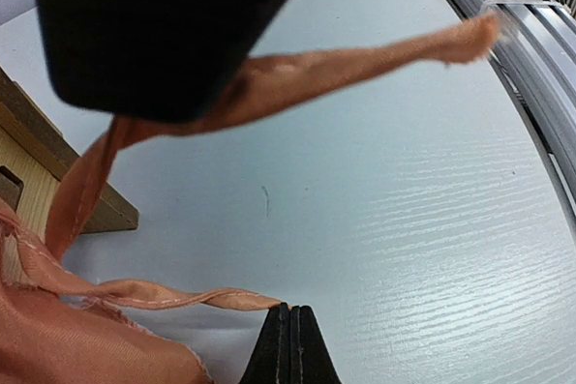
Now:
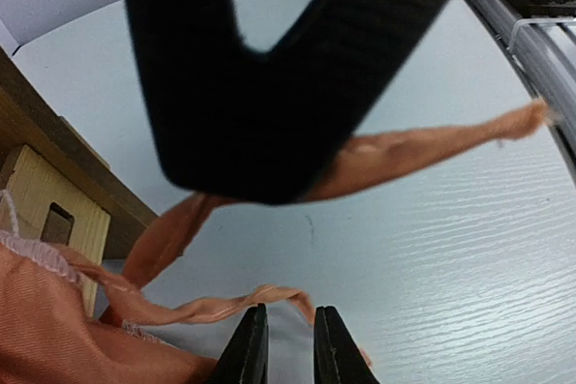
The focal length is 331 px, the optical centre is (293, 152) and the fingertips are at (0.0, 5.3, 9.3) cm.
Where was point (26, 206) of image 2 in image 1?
out of view
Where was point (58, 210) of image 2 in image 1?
[8, 174]
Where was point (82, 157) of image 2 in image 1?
[31, 119]
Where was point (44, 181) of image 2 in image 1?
out of view
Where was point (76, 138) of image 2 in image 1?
[26, 100]
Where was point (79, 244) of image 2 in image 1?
[28, 210]
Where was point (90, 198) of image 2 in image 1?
[41, 165]
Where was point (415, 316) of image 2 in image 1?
[375, 289]
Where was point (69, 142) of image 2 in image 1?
[19, 104]
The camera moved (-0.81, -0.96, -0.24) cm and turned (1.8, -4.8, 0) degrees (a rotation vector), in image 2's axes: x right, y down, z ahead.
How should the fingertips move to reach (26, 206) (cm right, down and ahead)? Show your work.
In image 1: out of view, so can't triangulate
Depth by eye ~ 8.0 cm
Right of the camera ~ -8.4 cm
Down from the camera ~ 1.7 cm
From the fingertips = (right, down, depth) - fingertips = (-8.4, 1.7, 8.0) - (0.0, 5.3, 9.3) = (-8.4, -3.6, -1.3) cm
If I closed now, would that point be between the fingertips? no
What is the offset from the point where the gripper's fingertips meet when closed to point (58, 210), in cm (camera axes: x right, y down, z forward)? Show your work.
In image 1: (8, 174)
Lens distortion: too large to triangulate
Depth by eye ~ 9.6 cm
Right of the camera ~ -8.4 cm
Down from the camera ~ 2.1 cm
From the fingertips = (right, down, depth) - fingertips = (-8.4, 2.1, 9.6) - (0.0, 5.3, 9.3) = (-8.4, -3.2, 0.3) cm
If I closed now, would that point be between the fingertips? no
